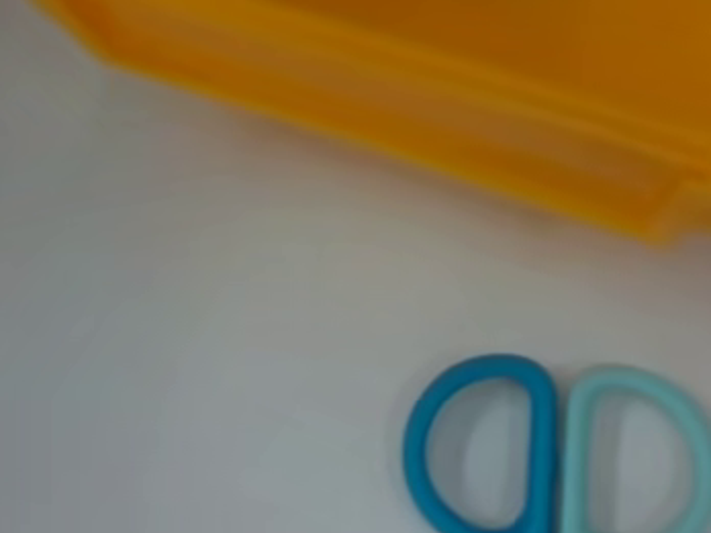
From this vantage point, how far off is the surface at [360, 231]? [m]
0.242
How much distance separates the camera from the surface at [397, 141]? [m]
0.216
Tell me the distance between the camera and the surface at [591, 346]. [m]
0.231
Estimate the distance from the camera to the surface at [178, 178]. [m]
0.251
